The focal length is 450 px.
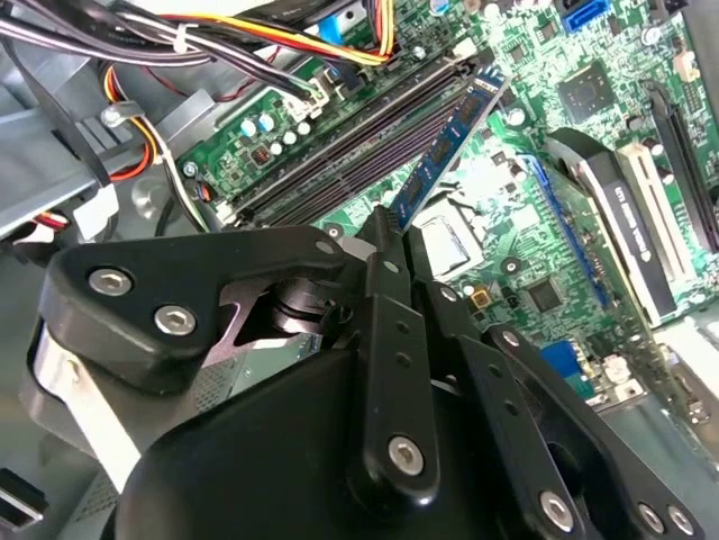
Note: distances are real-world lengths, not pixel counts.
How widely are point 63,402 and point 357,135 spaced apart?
0.179m

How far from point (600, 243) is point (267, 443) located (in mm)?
170

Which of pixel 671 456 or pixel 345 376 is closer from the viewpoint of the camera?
pixel 345 376

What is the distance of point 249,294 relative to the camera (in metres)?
0.099

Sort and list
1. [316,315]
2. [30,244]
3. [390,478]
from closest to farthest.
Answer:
[390,478], [316,315], [30,244]

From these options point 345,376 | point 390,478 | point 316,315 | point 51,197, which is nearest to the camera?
point 390,478

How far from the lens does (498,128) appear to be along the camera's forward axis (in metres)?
0.225

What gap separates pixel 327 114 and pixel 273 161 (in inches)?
1.54

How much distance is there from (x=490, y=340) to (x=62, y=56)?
0.195m

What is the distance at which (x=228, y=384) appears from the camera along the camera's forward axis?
21.2cm

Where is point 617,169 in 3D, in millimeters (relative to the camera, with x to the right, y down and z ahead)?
(97, -36, 165)

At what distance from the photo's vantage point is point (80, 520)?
0.192 meters

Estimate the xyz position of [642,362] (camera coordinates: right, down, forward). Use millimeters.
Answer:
(160, 54, 249)

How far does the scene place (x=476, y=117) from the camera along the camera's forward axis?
149mm

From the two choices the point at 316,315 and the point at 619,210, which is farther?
the point at 619,210

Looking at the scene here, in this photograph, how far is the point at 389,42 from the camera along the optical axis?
179 millimetres

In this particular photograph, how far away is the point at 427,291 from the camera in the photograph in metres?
0.131

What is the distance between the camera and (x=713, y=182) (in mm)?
232

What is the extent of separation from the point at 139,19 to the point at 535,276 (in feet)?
0.763

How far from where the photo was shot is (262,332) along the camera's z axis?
0.110 meters

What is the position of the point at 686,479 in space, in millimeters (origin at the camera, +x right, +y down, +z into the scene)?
(155, 101, 208)

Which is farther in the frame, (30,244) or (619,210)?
(30,244)

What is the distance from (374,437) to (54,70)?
200mm
